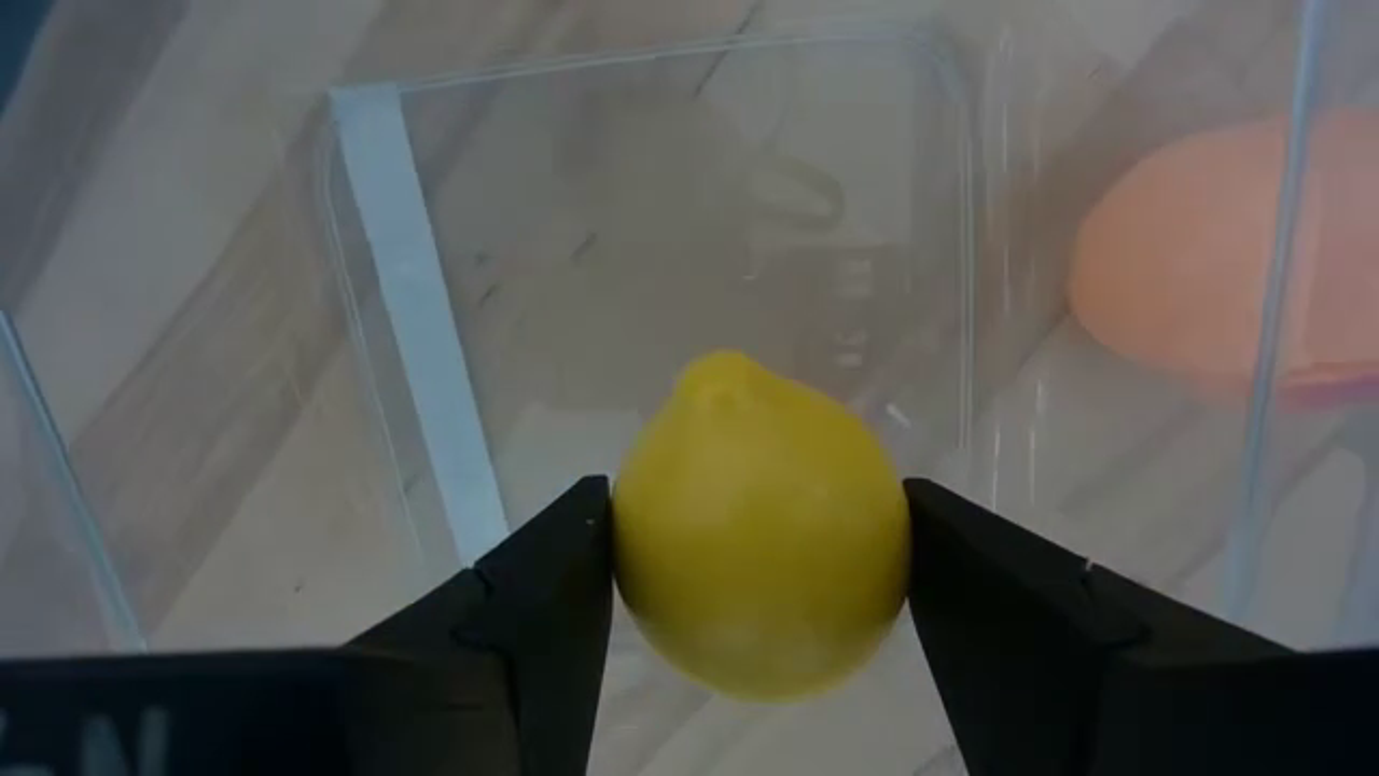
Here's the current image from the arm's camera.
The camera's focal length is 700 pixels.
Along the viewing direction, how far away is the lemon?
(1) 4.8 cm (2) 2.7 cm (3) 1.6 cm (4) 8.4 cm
(4)
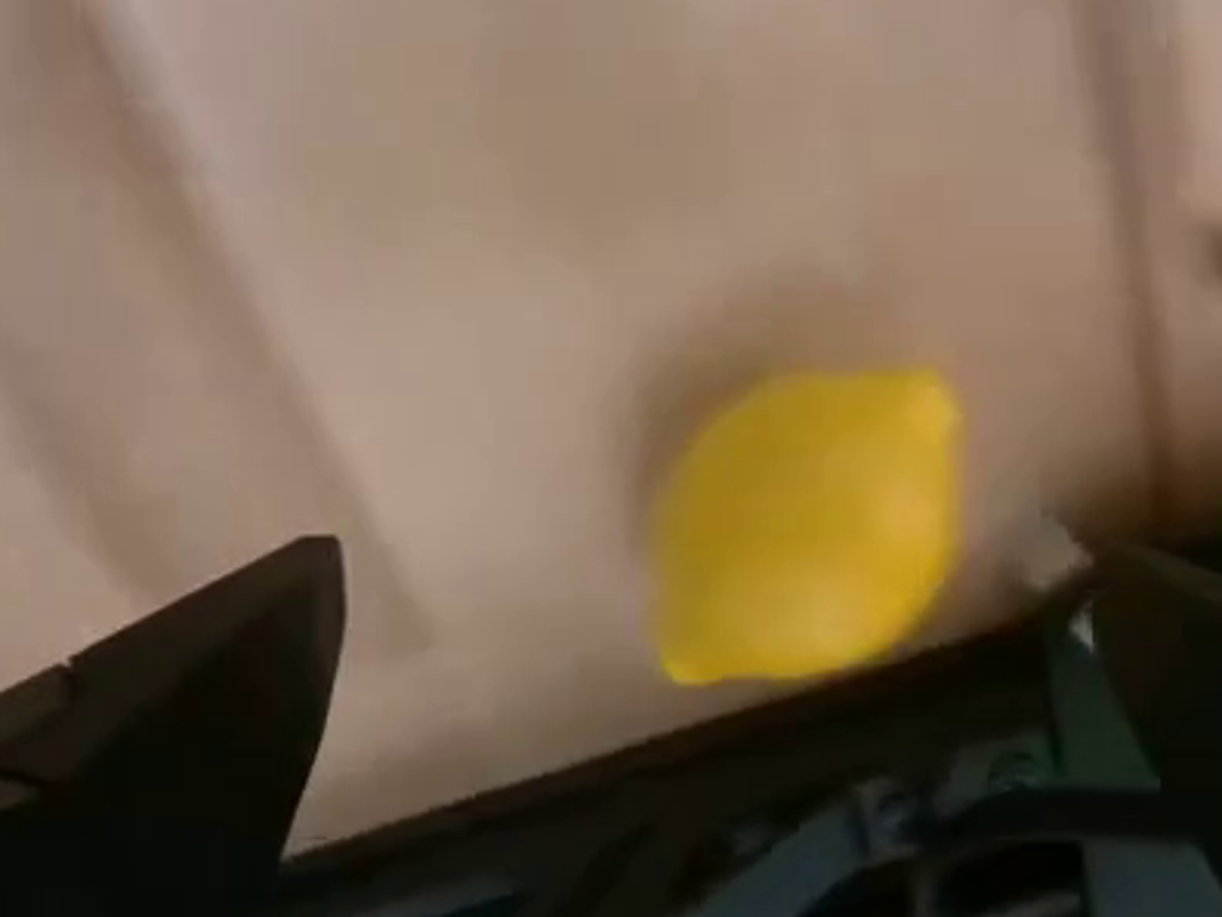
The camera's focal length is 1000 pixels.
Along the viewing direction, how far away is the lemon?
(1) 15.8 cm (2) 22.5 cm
(1)
